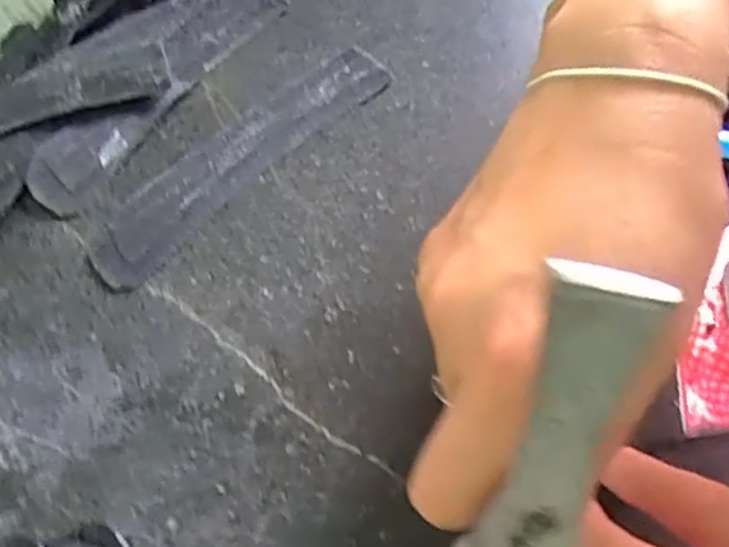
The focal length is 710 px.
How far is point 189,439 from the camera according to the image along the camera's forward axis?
0.847 feet

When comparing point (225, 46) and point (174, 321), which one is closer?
point (174, 321)

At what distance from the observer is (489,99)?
341mm

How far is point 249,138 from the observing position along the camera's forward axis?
33.0cm

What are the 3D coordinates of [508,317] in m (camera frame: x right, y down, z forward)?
(0.034, 0.010, 0.167)

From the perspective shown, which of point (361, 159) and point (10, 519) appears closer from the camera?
point (10, 519)

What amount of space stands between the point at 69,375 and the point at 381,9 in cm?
23.7

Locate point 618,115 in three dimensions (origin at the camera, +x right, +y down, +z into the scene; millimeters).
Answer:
(64, -40, 177)

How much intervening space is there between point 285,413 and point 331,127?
0.142m

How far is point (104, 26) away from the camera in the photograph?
0.366 metres

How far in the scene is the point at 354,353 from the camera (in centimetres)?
27.3

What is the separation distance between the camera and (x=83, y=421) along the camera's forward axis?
0.265 metres

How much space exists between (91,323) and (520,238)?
187mm

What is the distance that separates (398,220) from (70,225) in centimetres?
14.2

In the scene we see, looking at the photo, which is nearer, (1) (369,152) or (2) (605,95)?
(2) (605,95)

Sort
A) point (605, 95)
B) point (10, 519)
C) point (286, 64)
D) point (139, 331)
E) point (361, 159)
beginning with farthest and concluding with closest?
point (286, 64) > point (361, 159) > point (139, 331) > point (10, 519) > point (605, 95)

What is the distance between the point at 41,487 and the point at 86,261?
93 mm

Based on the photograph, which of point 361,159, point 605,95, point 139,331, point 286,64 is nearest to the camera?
point 605,95

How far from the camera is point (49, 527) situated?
0.803 feet

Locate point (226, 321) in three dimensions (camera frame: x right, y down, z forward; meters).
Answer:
(-0.054, 0.019, 0.283)

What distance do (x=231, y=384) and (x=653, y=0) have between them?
19.0 cm

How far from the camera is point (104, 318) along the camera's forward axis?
288 millimetres

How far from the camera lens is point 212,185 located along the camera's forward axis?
0.317m
